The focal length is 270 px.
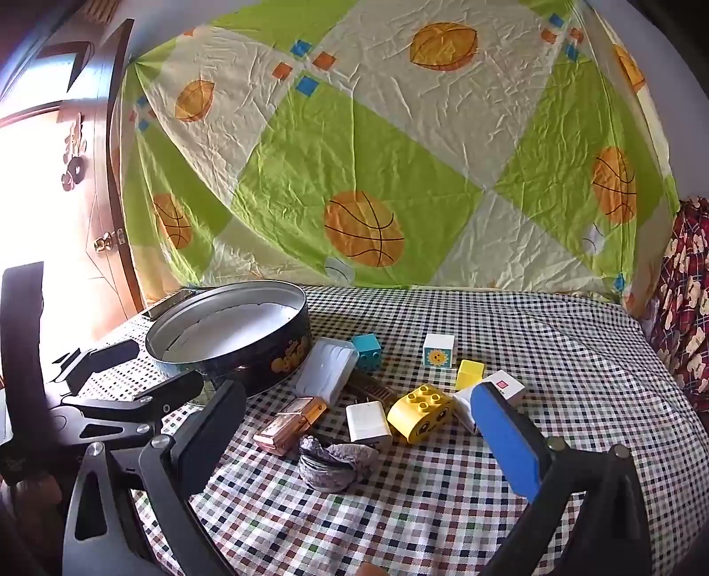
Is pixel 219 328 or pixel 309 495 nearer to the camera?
pixel 309 495

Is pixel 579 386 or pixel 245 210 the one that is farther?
pixel 245 210

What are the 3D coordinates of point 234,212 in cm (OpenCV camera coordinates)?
(-28.8, -21.6, 56.1)

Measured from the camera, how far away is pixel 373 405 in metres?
0.26

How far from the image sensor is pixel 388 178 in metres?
0.46

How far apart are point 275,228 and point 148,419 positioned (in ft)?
1.69

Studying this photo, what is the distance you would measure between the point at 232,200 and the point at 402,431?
573mm

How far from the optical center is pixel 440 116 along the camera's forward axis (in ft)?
1.25

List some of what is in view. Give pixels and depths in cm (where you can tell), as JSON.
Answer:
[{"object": "teal brick", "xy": [367, 351], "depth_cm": 33.2}, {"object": "crumpled grey cloth", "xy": [333, 461], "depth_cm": 19.3}, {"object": "yellow brick", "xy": [421, 412], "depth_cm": 22.5}, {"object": "white charger", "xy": [368, 421], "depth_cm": 24.1}, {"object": "sun cube", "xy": [439, 350], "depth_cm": 32.5}, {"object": "wooden door", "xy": [89, 213]}]

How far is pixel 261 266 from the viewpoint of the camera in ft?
2.04

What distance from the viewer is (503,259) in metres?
0.48

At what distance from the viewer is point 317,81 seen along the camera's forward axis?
0.39 m

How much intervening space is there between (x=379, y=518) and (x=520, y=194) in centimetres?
52.7

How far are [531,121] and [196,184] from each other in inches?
29.57

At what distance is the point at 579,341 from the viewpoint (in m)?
0.34

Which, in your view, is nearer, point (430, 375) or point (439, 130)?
point (430, 375)

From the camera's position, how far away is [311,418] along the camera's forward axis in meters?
0.24

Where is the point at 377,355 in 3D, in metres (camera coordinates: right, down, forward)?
(0.024, 0.062, 0.332)
